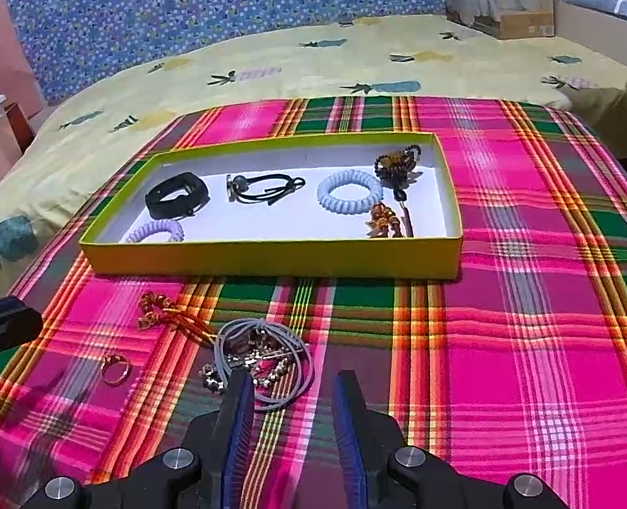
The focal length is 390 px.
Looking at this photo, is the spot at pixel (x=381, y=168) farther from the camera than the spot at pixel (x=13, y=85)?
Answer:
No.
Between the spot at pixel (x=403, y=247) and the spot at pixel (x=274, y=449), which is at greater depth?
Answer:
The spot at pixel (x=403, y=247).
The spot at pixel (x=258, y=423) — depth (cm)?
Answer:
18.3 cm.
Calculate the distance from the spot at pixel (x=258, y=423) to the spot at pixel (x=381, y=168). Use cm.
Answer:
22.0 cm.
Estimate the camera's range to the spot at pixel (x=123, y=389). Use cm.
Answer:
20.4 cm.
